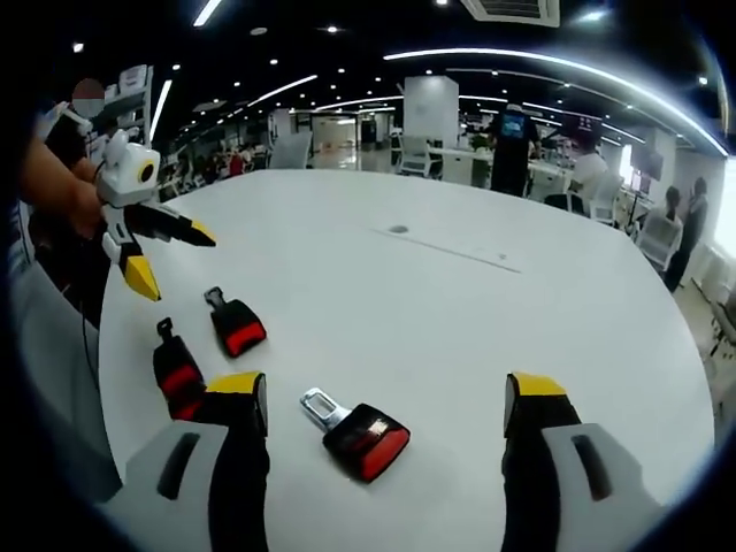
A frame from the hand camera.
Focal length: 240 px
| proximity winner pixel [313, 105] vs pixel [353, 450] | pixel [353, 450] |
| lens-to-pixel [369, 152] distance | 559.4 cm |
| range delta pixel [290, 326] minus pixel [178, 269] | -12.0 cm |
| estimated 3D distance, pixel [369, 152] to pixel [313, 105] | 238.1 cm |
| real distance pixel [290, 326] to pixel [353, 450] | 17.6 cm |
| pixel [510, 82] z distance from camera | 370.0 cm |
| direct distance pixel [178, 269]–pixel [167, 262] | 9.1 cm |
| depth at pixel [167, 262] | 42.6 cm |
